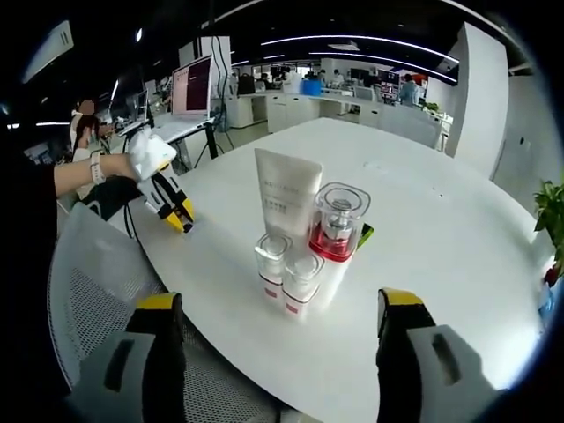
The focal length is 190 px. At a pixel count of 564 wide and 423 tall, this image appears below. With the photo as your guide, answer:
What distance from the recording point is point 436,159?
0.617 m

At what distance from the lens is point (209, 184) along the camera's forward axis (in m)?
0.465

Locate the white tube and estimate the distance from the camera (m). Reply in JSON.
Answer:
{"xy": [286, 196], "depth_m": 0.146}

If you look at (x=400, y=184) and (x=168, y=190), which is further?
(x=400, y=184)

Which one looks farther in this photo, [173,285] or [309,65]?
[309,65]

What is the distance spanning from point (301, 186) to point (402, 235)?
0.929 feet

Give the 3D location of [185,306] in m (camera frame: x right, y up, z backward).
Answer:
(-0.136, -0.136, -0.217)

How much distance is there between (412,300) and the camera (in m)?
0.073

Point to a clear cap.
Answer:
(338, 225)

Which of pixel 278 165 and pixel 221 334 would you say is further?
pixel 221 334

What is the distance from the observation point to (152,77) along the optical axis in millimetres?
2773

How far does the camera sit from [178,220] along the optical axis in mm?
318

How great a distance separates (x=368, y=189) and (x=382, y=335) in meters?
0.408

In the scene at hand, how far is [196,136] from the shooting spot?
1.795m

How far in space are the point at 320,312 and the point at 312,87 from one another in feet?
9.531

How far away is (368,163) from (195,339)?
621 mm

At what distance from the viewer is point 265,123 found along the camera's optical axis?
136.32 inches

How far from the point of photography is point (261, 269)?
0.164m

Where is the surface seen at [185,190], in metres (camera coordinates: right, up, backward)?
(-0.254, 0.055, -0.450)
